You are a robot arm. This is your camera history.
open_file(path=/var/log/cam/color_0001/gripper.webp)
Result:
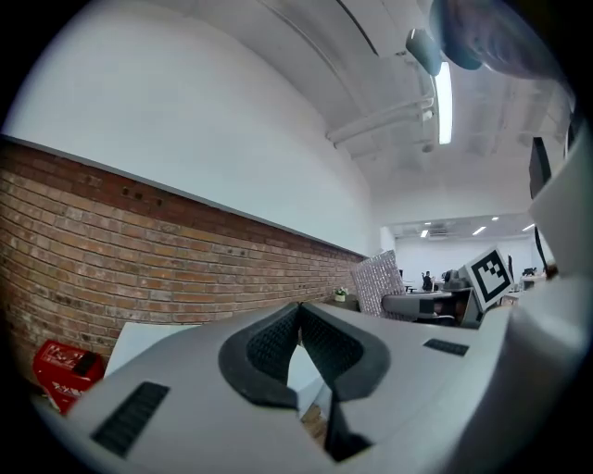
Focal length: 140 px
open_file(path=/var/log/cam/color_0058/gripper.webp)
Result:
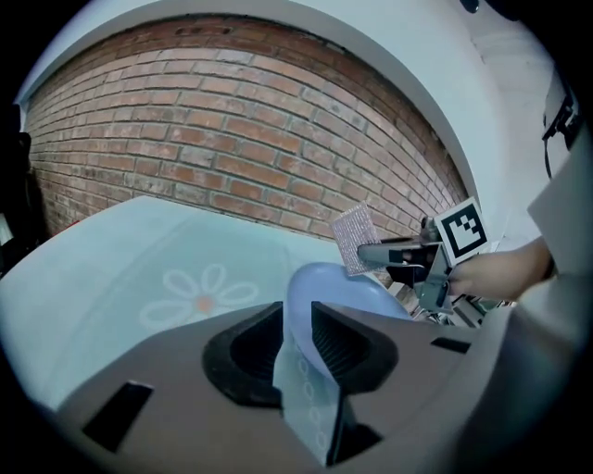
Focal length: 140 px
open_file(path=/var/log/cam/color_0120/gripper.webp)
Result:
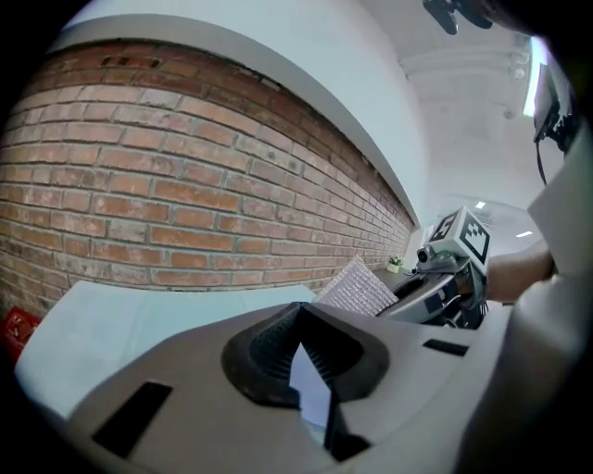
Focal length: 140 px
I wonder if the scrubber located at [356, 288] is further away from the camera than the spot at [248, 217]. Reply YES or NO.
NO

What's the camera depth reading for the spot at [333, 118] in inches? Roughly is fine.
Approximately 16 inches

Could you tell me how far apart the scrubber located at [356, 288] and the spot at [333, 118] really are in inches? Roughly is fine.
Approximately 22 inches

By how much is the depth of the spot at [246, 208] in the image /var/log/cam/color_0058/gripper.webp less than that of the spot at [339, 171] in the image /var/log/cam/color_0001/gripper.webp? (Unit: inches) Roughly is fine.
50 inches

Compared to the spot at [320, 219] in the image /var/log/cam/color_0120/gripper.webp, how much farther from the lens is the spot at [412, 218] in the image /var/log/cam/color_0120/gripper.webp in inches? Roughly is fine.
Approximately 37 inches

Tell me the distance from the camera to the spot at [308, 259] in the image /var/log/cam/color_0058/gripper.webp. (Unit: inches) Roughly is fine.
Approximately 14 inches

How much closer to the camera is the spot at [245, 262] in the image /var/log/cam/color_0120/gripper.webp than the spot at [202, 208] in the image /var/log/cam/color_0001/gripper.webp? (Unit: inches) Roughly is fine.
10 inches

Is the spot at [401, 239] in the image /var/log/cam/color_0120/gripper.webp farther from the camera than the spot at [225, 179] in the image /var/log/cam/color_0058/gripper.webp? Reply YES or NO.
YES

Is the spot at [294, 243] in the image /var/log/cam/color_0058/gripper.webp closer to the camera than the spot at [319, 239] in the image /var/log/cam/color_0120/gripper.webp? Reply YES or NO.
YES

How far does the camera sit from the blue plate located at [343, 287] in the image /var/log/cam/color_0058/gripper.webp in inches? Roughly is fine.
Approximately 11 inches

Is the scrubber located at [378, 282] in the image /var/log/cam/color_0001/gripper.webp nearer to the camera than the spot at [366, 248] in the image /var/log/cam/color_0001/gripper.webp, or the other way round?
The scrubber located at [378, 282] in the image /var/log/cam/color_0001/gripper.webp

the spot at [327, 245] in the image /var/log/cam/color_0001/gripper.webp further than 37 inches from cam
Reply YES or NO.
YES

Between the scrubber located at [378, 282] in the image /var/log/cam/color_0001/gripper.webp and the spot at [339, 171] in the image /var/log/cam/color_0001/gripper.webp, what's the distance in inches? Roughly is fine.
Approximately 71 inches

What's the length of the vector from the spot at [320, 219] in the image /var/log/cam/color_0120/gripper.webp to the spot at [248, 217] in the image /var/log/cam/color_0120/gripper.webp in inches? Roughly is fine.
Approximately 12 inches

